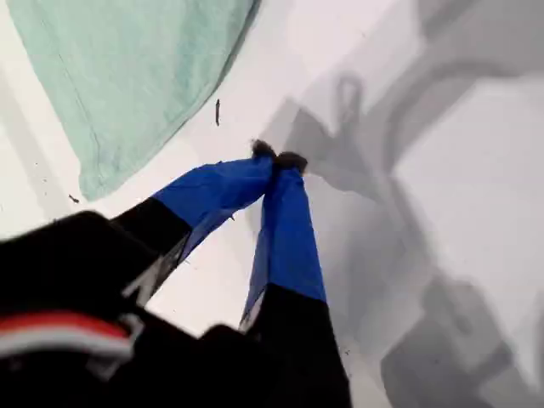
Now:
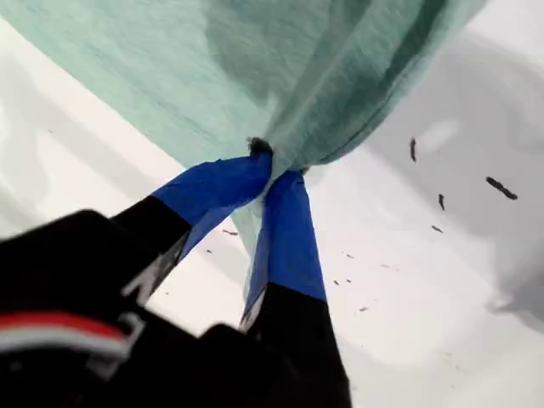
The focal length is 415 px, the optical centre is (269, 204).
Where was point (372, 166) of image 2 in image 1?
[183, 138]
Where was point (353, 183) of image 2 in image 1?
[168, 156]
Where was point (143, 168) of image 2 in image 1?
[19, 107]
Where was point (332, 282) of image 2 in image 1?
hidden
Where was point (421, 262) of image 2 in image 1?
[213, 268]
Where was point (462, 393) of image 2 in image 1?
out of view
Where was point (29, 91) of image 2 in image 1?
out of view
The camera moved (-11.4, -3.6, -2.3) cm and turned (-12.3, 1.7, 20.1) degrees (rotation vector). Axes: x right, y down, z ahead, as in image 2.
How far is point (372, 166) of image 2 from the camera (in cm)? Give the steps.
Same point in image 1: (183, 138)
Lens distortion: small
Without the rotation = (183, 138) rotated by (12.3, -1.7, -20.1) degrees = (131, 82)
Disparity in x = 131 - 372 = -241 px
Pixels from centre = 131 - 269 = -138 px
Depth = (focal length * move right - pixels from centre * move ahead) / disparity = (415 * (-11.4) - (-138) * (-2.3)) / (-241) = (-4731 - 317.4) / (-241) = -5048.4 / (-241) = 20.9 cm
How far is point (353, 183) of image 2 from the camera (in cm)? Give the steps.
Same point in image 1: (168, 156)
Lens distortion: small
Without the rotation = (168, 156) rotated by (12.3, -1.7, -20.1) degrees = (124, 106)
Disparity in x = 124 - 353 = -229 px
Pixels from centre = 124 - 269 = -145 px
Depth = (focal length * move right - pixels from centre * move ahead) / disparity = (415 * (-11.4) - (-145) * (-2.3)) / (-229) = (-4731 - 333.5) / (-229) = -5064.5 / (-229) = 22.1 cm
